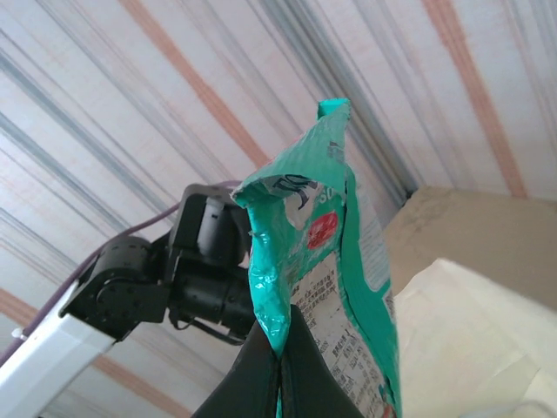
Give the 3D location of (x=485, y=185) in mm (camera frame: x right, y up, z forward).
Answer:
(442, 44, 721)

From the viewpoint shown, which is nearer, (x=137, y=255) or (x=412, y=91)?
(x=137, y=255)

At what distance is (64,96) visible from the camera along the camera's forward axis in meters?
0.58

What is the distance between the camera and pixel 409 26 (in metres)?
0.57

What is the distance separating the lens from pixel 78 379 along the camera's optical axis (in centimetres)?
66.7

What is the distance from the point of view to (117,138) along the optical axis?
631 millimetres

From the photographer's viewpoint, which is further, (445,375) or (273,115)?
(273,115)

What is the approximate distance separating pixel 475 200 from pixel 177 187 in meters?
0.63

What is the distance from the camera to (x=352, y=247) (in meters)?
0.14

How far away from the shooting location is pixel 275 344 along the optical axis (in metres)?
0.07

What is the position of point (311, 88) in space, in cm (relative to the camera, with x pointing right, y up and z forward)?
(8.0, 27.2, 78.6)

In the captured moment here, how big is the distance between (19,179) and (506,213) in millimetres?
891

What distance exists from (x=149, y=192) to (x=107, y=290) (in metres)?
0.42

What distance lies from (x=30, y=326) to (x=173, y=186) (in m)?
0.41

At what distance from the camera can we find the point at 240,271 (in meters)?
0.32

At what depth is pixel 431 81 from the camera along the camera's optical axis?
62.3cm

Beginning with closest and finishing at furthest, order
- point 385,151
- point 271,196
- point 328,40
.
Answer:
point 271,196 → point 328,40 → point 385,151

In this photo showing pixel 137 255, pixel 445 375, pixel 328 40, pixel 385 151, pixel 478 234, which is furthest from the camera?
pixel 385 151

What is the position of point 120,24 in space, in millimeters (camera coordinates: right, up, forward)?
(-277, 323, 604)

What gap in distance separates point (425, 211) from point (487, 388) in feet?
1.50

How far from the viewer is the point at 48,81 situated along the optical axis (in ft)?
1.88

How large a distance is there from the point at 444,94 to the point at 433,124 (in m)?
0.08

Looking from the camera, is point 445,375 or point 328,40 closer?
point 445,375
